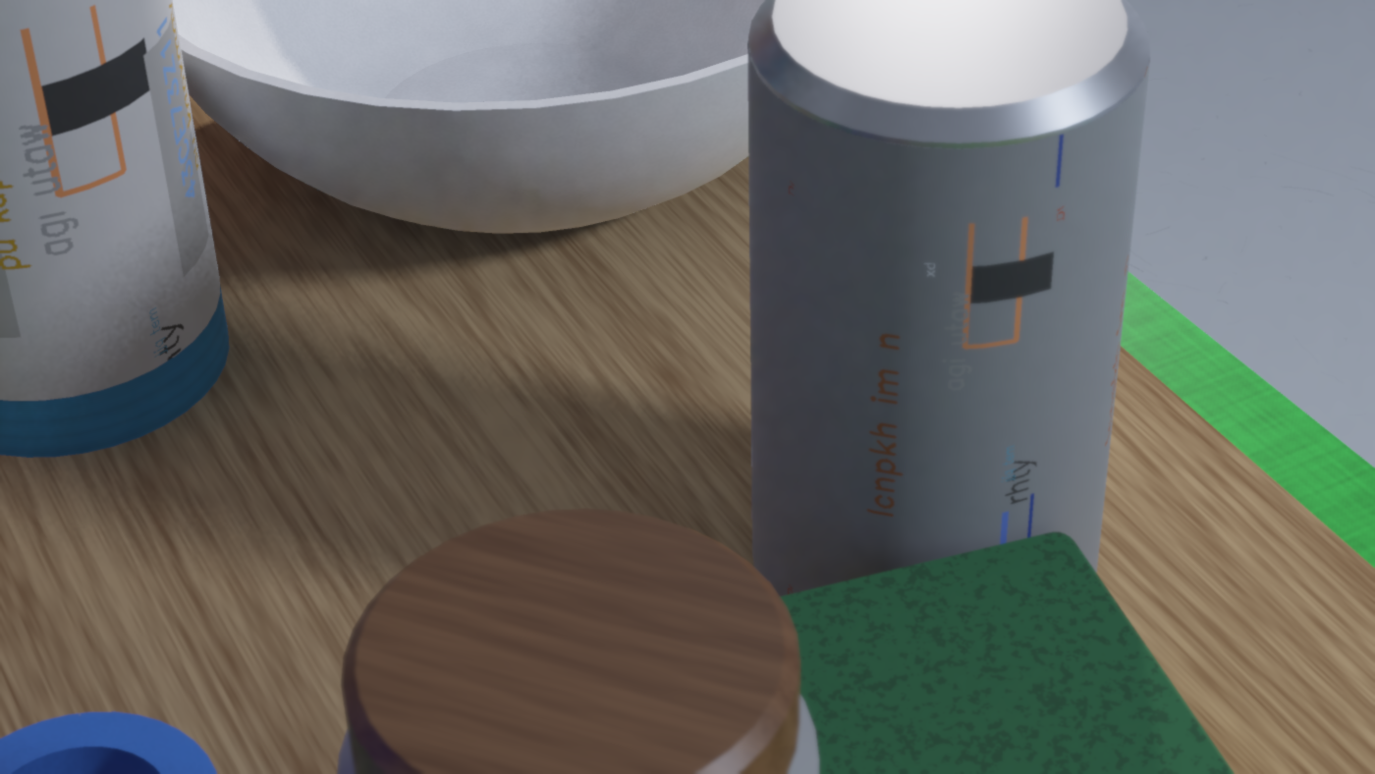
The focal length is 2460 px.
[request] i need the depth for the can at (935,274)
Answer in inches.
[reply] Somewhere near 15.6 inches.
[request] i need the depth for point (773,525)
Answer in inches.
[reply] Somewhere near 17.8 inches.
[request] i need the depth for point (928,412)
Answer in inches.
[reply] Somewhere near 16.2 inches.
[request] i need the depth for point (607,44)
Answer in inches.
[reply] Somewhere near 25.0 inches.
[request] i need the depth for point (657,746)
Answer in inches.
[reply] Somewhere near 11.9 inches.
[request] i need the depth for point (1086,351)
Answer in inches.
[reply] Somewhere near 16.4 inches.
[request] what depth is point (541,30) at
Answer in inches.
[reply] I'd estimate 25.2 inches.
